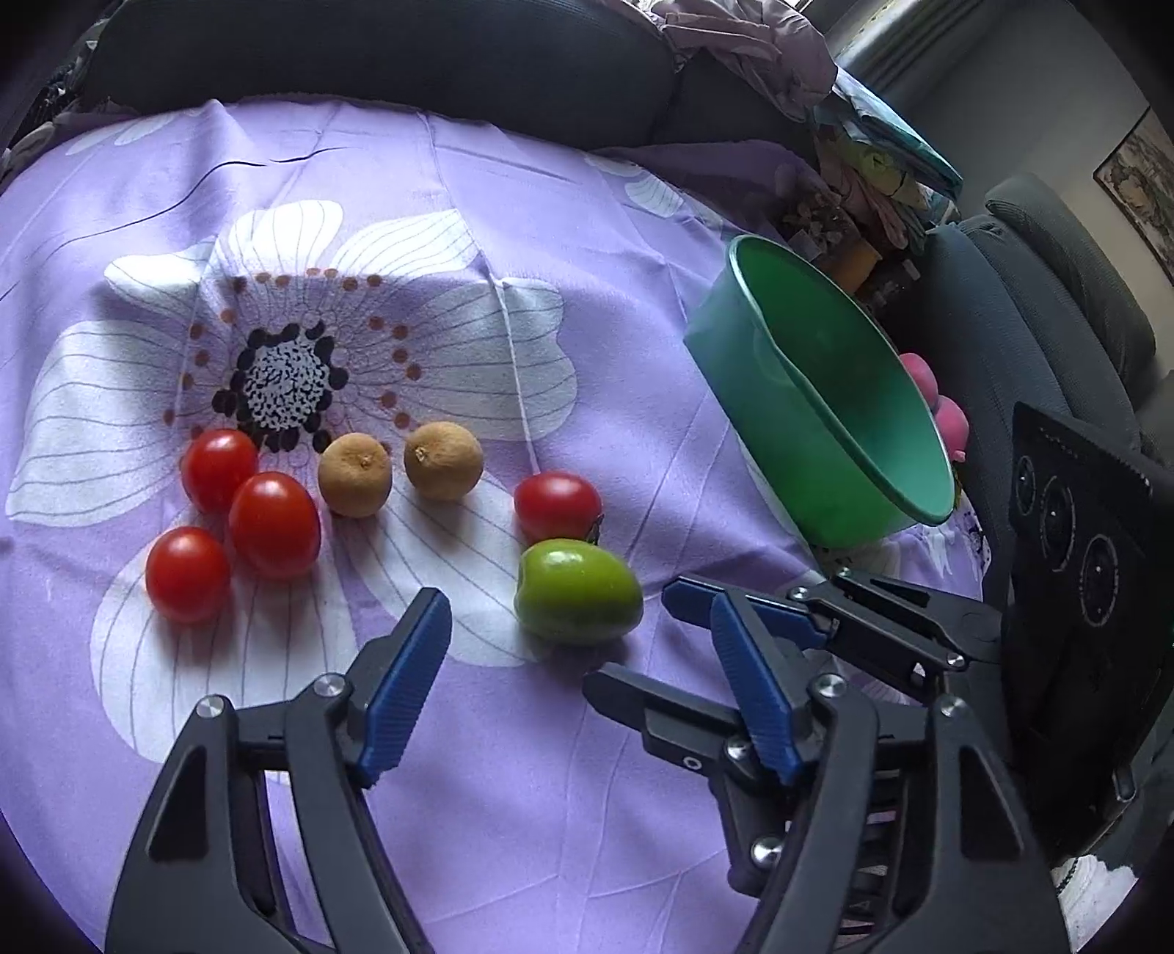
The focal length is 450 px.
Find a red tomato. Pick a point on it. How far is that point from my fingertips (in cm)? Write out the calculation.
Where the fingertips would meet: pixel (587, 597), depth ≈ 13.1 cm
Red tomato: pixel (557, 505), depth ≈ 15.0 cm
Ahead = object depth - fingertip depth = 15.0 - 13.1 = 1.9 cm
Right of the fingertips ≈ -1.0 cm
Down from the fingertips ≈ -2.6 cm
Distance = √(ahead² + right² + down²) = √(1.9² + (-1.0)² + (-2.6)²) = 3.4 cm
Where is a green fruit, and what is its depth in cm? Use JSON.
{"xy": [577, 591], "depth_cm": 12.8}
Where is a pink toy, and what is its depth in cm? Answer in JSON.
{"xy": [946, 418], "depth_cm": 47.6}
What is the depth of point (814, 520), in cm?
19.5
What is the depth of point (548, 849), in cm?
10.0
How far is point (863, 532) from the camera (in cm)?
19.2
